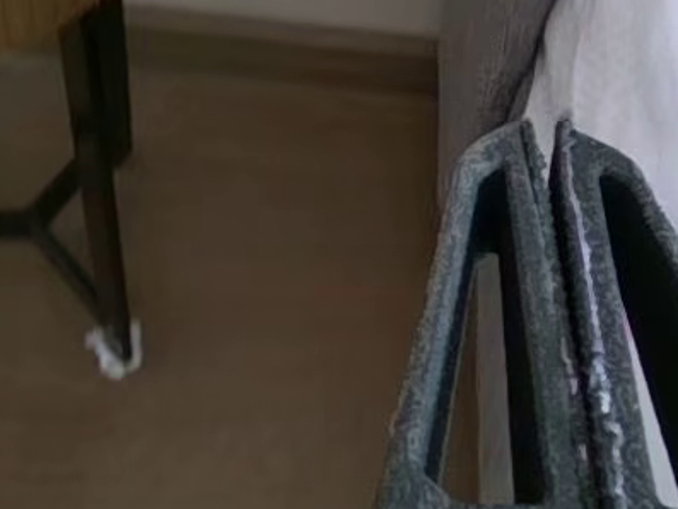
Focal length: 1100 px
Estimate the distance between the camera and pixel (222, 33). In inches, please. Roughly is fine. -> Approximately 47 inches.
i need the depth for pixel (212, 7)
In inches, please. Roughly is fine. -> Approximately 45 inches.
Compute the depth of pixel (222, 159) in camera coordinates. In inches, please. Roughly is fine. -> Approximately 46 inches.
What distance is pixel (50, 117) from the camera at? In inches, please. Roughly is fine. -> Approximately 45 inches.
From the camera, how far is pixel (315, 168)? In inches, please. Roughly is fine. -> Approximately 46 inches.
How far off is pixel (298, 173) from whoever took this picture? In inches, please. Roughly is fine. -> Approximately 46 inches.
What is the distance between the camera and pixel (368, 105)? In inches, please. Roughly is fine. -> Approximately 48 inches.
